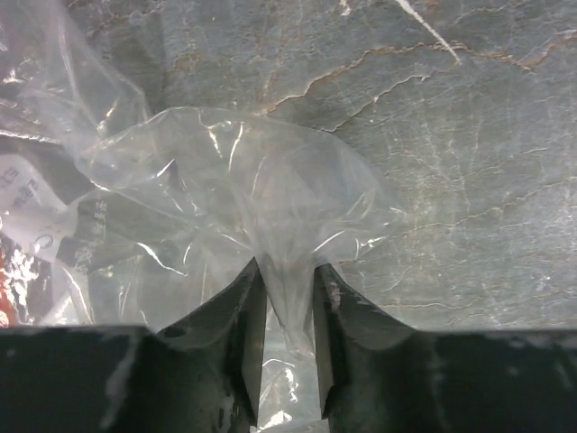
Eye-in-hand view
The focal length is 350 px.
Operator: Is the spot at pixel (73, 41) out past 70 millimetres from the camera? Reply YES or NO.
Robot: YES
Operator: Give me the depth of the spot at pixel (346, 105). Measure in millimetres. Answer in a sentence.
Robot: The range from the camera to the spot at pixel (346, 105) is 166 millimetres.
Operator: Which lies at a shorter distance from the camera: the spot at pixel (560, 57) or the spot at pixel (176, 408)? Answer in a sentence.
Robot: Looking at the spot at pixel (560, 57) and the spot at pixel (176, 408), what sits nearer the lens is the spot at pixel (176, 408).
